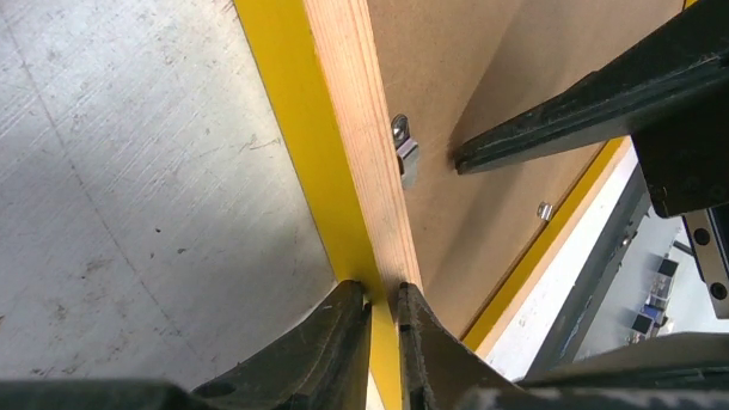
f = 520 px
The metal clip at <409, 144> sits 43 millimetres from the gripper's fingertips.
